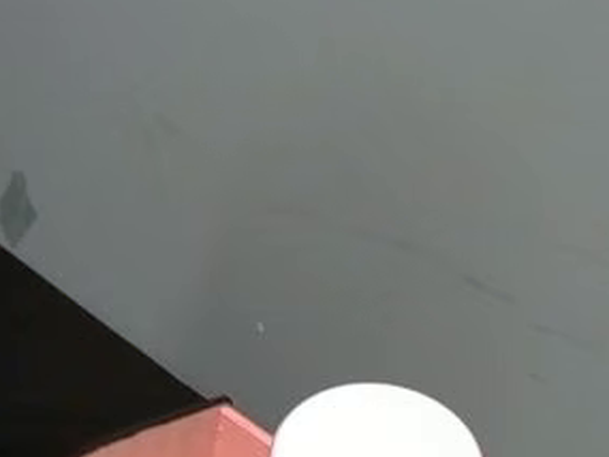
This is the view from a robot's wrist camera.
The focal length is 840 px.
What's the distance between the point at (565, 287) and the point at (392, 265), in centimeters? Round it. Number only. 11
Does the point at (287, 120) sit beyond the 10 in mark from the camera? yes
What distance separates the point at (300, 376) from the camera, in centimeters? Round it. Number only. 58
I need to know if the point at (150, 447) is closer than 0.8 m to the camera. yes
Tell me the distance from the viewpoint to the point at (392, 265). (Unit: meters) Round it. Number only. 0.51
